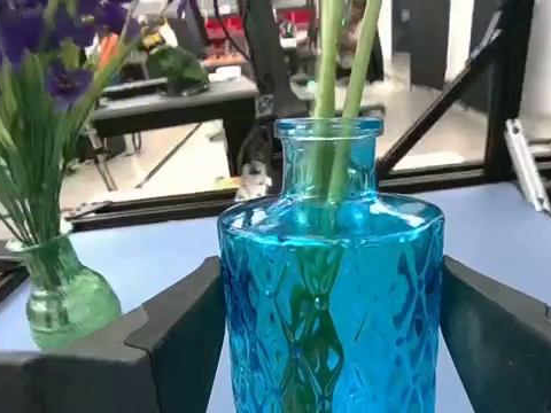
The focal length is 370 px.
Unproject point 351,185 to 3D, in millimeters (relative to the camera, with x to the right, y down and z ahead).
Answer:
(19, -5, 92)

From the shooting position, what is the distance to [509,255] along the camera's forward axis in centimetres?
43.2

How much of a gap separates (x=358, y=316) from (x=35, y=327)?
0.356 meters

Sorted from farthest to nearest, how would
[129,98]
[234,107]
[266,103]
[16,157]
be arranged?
[129,98] > [234,107] > [266,103] > [16,157]

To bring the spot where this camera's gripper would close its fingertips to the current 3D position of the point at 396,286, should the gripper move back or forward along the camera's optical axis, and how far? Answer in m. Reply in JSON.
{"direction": "back", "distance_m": 0.027}

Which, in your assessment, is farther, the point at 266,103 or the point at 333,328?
the point at 266,103

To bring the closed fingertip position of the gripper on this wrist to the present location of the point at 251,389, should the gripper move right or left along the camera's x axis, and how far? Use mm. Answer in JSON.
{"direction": "left", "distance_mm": 23}

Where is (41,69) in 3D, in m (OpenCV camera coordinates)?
(-0.143, -0.084, 0.237)

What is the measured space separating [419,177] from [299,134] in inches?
23.19

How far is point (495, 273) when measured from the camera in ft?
1.325

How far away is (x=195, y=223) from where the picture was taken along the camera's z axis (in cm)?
62.4

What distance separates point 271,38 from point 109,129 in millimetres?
559

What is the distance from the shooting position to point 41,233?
306 millimetres

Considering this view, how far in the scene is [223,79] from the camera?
1.106 metres

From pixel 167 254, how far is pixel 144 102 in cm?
61.9

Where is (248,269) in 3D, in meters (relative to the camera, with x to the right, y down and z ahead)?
(-0.006, 0.015, 0.087)

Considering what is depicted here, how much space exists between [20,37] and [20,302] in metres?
0.384

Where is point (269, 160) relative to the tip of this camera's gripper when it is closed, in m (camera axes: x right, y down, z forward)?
(-0.026, -0.093, 0.479)

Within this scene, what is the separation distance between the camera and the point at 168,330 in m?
0.066

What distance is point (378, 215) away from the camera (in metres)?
0.089

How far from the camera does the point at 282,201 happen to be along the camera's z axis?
0.099 metres

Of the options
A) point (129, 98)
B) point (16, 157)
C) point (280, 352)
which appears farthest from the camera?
point (129, 98)

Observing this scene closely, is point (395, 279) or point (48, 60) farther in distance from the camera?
point (48, 60)

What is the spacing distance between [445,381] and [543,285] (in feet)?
0.594

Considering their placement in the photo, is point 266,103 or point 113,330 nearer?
point 113,330

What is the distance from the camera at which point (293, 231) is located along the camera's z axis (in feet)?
0.279

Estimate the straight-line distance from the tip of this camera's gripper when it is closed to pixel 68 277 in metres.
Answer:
0.298
